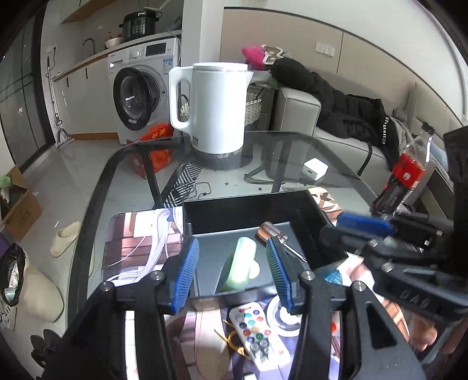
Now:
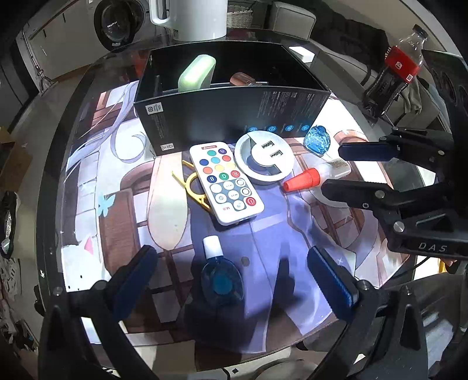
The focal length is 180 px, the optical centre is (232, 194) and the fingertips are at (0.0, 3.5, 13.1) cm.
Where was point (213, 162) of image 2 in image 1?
[250, 325]
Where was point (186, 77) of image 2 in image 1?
[233, 276]
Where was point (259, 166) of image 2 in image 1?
[286, 324]
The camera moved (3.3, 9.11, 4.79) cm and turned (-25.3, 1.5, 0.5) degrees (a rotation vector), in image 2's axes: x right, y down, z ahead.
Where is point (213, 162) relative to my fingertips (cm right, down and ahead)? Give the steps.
Match in image 1: (250, 325)
Lens distortion: too large to triangulate
Depth by eye ≈ 16.0 cm
Right of the camera = (x − centre x) × depth ÷ focal length = (213 − 232) × 16.0 ÷ 180 = -1.7 cm
Down from the camera = (y − centre y) × depth ÷ focal length = (162 − 194) × 16.0 ÷ 180 = -2.8 cm
Offset = (right, down, depth) − fingertips = (-1.7, -2.8, 16.0) − (0.0, 3.5, 13.1) = (-1.7, -6.3, 2.9) cm
Between the fingers? no
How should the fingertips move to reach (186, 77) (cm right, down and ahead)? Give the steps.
Match in image 1: (233, 276)
Lens distortion: too large to triangulate
Depth by eye ≈ 11.1 cm
Right of the camera ≈ -3.5 cm
Down from the camera ≈ -8.8 cm
Offset = (right, down, depth) − fingertips = (-3.5, -8.8, 11.1) − (0.0, 3.5, 13.1) = (-3.5, -12.3, -2.0) cm
Between the fingers? no
